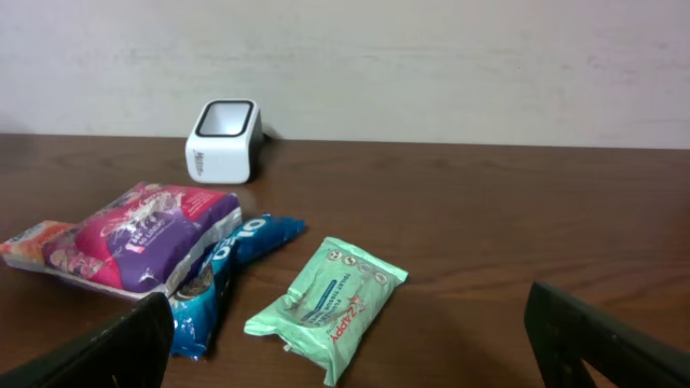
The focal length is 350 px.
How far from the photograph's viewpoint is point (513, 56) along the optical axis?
0.520 meters

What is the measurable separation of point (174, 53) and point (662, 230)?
71.4 cm

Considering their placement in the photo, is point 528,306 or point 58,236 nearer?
point 528,306

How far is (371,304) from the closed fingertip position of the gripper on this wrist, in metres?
0.193

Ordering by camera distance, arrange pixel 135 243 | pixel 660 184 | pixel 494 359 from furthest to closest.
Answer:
pixel 660 184 > pixel 135 243 > pixel 494 359

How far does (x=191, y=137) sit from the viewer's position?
0.477 metres

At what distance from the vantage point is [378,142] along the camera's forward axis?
0.607 m

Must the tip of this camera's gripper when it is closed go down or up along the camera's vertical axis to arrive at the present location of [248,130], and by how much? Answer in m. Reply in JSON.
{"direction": "up", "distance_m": 0.120}

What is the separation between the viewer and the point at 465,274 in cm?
33.6

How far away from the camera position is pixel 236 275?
0.339 metres

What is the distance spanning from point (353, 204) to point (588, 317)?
374 mm

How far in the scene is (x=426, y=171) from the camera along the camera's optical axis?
1.689ft

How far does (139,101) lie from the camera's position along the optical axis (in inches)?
24.39

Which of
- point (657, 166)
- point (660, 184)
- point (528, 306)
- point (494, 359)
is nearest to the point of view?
point (528, 306)

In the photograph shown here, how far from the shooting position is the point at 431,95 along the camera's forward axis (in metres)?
0.562

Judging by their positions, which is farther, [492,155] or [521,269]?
[492,155]

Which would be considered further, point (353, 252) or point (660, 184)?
point (660, 184)

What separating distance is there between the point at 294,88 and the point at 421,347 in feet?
1.471

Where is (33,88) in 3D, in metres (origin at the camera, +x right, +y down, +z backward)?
(-0.559, -0.188, -0.629)

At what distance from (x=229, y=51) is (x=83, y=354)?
0.573m

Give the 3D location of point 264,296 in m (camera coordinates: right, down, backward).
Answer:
(-0.070, 0.095, -0.316)

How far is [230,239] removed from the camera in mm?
321

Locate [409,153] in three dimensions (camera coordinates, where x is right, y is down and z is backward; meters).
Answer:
(0.110, -0.063, -0.570)

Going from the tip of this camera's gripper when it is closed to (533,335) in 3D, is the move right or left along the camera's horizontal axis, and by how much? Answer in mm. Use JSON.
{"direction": "right", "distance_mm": 51}

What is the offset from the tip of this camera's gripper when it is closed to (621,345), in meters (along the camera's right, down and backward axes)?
(0.052, -0.007, 0.031)

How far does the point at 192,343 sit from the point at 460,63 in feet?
1.665

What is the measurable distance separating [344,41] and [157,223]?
1.250 ft
